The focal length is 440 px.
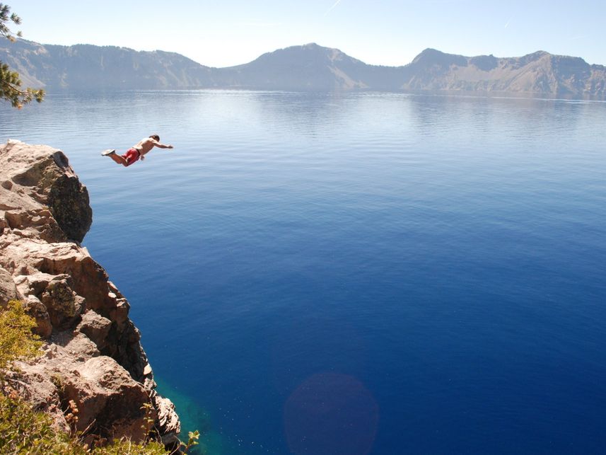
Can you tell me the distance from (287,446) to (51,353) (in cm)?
1070

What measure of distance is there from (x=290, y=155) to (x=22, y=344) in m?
67.9

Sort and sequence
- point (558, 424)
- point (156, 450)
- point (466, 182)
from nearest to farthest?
1. point (156, 450)
2. point (558, 424)
3. point (466, 182)

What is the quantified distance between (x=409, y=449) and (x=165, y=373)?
1277 centimetres

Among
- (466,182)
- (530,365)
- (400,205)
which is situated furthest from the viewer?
(466,182)

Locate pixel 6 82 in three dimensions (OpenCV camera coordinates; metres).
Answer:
(-12.12, -5.92, 17.72)

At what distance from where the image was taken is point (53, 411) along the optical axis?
10.1m

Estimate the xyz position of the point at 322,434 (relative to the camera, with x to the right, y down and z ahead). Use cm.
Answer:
(87, 906, 1904)

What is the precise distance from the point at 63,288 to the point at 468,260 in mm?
29581

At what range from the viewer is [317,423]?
64.1 feet

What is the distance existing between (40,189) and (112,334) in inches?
326

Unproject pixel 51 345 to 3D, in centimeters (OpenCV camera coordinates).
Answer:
(-735, 345, 1268)

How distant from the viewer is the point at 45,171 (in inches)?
813

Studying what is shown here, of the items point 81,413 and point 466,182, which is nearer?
point 81,413

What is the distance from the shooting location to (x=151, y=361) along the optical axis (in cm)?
2400

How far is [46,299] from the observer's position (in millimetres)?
13477

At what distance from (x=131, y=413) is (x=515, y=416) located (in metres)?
16.8

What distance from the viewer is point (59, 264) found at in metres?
15.3

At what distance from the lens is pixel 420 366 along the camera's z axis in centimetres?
2348

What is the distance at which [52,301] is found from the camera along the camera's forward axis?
1359cm

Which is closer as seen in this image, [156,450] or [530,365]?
[156,450]

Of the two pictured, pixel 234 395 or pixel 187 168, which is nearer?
pixel 234 395

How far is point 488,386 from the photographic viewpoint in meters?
21.9
